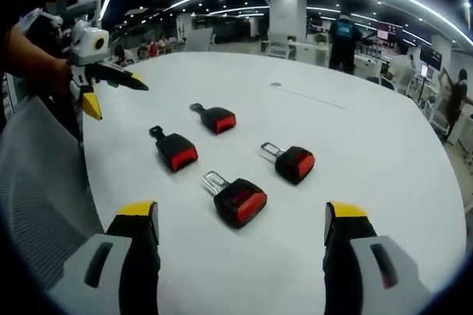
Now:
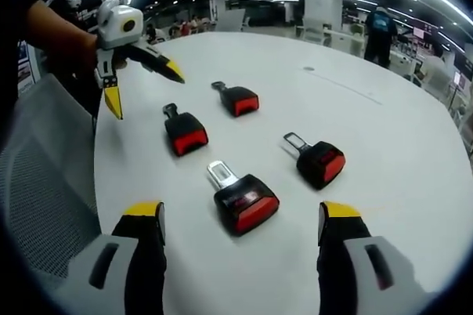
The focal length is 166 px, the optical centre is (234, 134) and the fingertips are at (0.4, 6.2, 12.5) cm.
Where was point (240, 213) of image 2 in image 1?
[238, 208]
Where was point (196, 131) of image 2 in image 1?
[188, 148]
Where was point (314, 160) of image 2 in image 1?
[289, 161]
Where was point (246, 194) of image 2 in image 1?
[241, 192]
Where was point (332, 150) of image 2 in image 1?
[302, 151]
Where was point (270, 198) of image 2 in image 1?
[260, 193]
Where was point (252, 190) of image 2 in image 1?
[245, 188]
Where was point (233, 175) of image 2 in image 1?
[225, 182]
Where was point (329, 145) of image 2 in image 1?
[299, 148]
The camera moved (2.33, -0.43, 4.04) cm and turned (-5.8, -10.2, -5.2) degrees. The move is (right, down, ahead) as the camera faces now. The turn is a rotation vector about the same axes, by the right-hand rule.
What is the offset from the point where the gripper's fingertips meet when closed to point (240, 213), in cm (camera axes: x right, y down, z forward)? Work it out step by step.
Same point in image 1: (238, 208)
Lens distortion: small
Without the rotation = (238, 208) rotated by (5.8, 10.2, 5.2) degrees = (261, 191)
Shift in y = 191 − 213 = -22 px
Pixels from centre = 191 − 134 = 57 px
Depth = (focal length × move down − pixels from centre × move ahead) / shift = (166 × (-0.43) − 57 × 4.04) / (-22) = (-71.38 − 230.28) / (-22) = -301.66 / (-22) = 13.7 cm
Right of the camera ≈ 0.5 cm
Down from the camera ≈ 7.1 cm
Offset = (right, down, depth) − fingertips = (0.5, 7.1, 13.7) − (0.4, 6.2, 12.5) = (0.1, 0.9, 1.2) cm
Would the fingertips close on that exact spot? maybe
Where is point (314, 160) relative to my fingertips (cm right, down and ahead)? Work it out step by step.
Same point in image 1: (289, 161)
Lens distortion: small
Without the rotation = (289, 161) rotated by (5.8, 10.2, 5.2) degrees = (321, 152)
Shift in y = 152 − 160 = -8 px, too small to triangulate
Depth by eye ≈ 16.8 cm
Right of the camera ≈ 8.9 cm
Down from the camera ≈ 2.8 cm
Offset = (right, down, depth) − fingertips = (8.9, 2.8, 16.8) − (0.4, 6.2, 12.5) = (8.5, -3.4, 4.3) cm
Would the fingertips close on that exact spot? no
